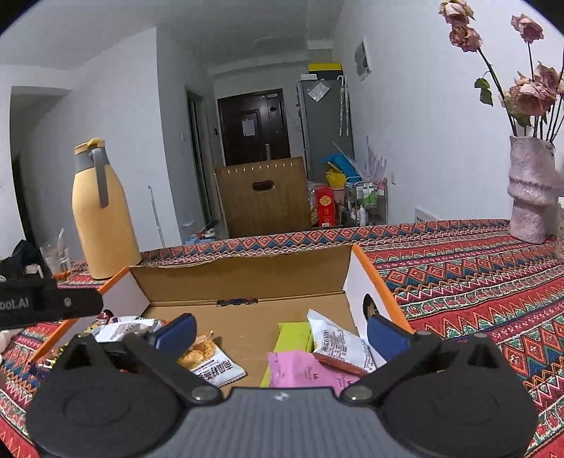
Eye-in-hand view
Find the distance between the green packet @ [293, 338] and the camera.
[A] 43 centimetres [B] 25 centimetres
B
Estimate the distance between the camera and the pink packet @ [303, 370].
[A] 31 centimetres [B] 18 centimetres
B
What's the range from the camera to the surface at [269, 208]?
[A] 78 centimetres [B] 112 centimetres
B
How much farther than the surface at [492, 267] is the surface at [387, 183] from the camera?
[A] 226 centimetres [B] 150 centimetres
B
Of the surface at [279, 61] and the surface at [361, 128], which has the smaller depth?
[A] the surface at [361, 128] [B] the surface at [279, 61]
A
